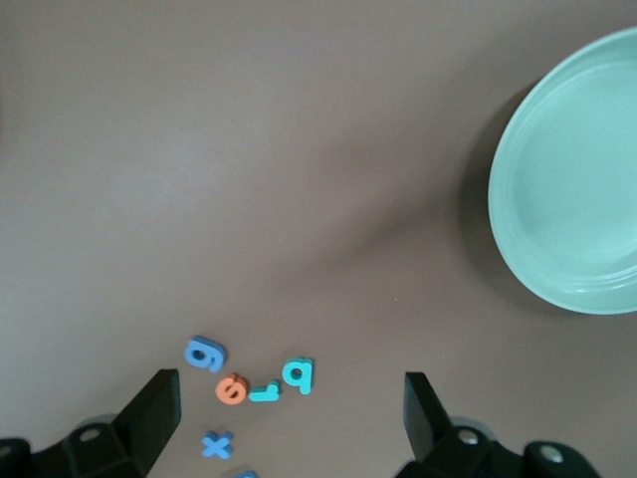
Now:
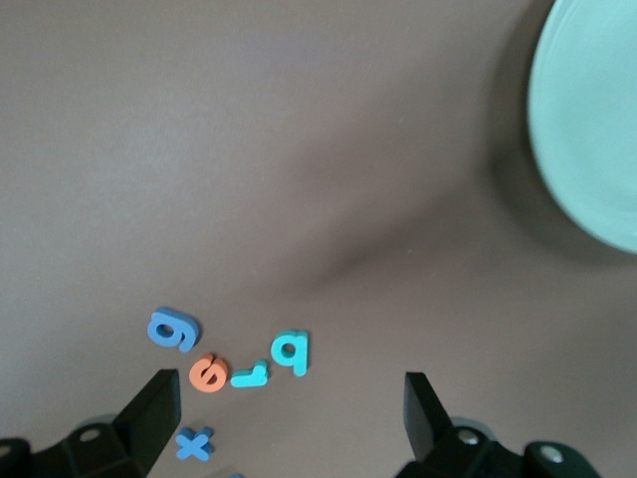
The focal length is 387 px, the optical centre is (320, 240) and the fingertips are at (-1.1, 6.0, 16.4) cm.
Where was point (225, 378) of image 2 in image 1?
[245, 394]
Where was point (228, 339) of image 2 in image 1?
[248, 362]
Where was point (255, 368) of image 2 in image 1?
[269, 387]
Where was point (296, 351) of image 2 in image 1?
[302, 374]
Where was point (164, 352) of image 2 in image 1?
[196, 370]
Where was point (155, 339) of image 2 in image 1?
[190, 360]
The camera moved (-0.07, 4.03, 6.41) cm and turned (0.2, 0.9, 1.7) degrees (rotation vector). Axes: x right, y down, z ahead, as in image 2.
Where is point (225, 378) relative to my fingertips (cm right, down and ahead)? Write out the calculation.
Match in image 1: (245, 394)
Lens distortion: small
Corrected for the turn = (245, 394) rotated by (-0.2, -0.9, -1.7) degrees = (243, 398)
Parallax in y = 398 - 378 = 20 px
Pixels from centre = 398 - 240 = 158 px
Depth = (focal length × move down - pixels from centre × move ahead) / parallax = (387 × 4.03 - 158 × 6.41) / 20 = (1559.61 - 1012.78) / 20 = 546.83 / 20 = 27.3 cm
Right of the camera = (x - centre x) × depth / focal length = (225 - 320) × 27.3 / 387 = -6.7 cm
Down from the camera = (y - centre y) × depth / focal length = (378 - 240) × 27.3 / 387 = 9.7 cm
From the fingertips = (right, down, depth) - fingertips = (-6.7, 9.7, 27.3) - (-1.1, 6.0, 16.4) = (-5.6, 3.7, 10.9) cm
Between the fingers? no
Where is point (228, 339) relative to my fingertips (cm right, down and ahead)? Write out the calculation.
Match in image 1: (248, 362)
Lens distortion: small
Corrected for the turn = (248, 362) rotated by (-0.2, -0.9, -1.7) degrees = (245, 366)
Parallax in y = 366 - 339 = 27 px
Pixels from centre = 366 - 240 = 126 px
Depth = (focal length × move down - pixels from centre × move ahead) / parallax = (387 × 4.03 - 126 × 6.41) / 27 = (1559.61 - 807.66) / 27 = 751.95 / 27 = 27.9 cm
Right of the camera = (x - centre x) × depth / focal length = (228 - 320) × 27.9 / 387 = -6.6 cm
Down from the camera = (y - centre y) × depth / focal length = (339 - 240) × 27.9 / 387 = 7.1 cm
From the fingertips = (right, down, depth) - fingertips = (-6.6, 7.1, 27.9) - (-1.1, 6.0, 16.4) = (-5.5, 1.1, 11.5) cm
Between the fingers? no
